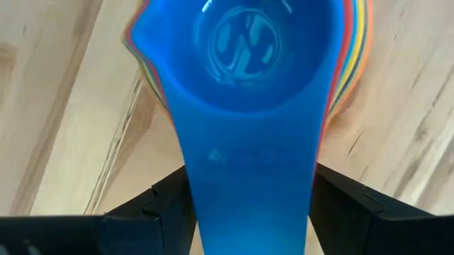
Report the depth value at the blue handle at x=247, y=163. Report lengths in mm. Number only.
73
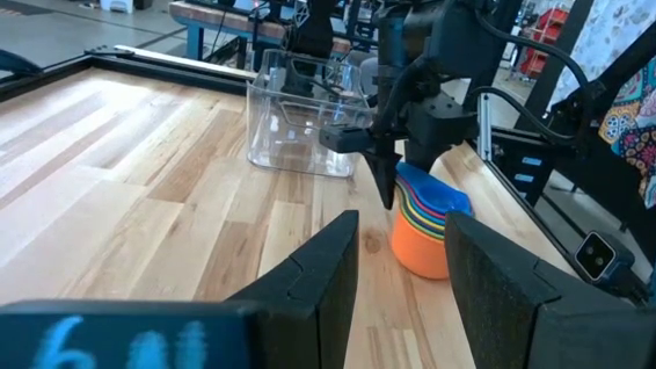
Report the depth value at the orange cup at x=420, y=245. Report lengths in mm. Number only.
366
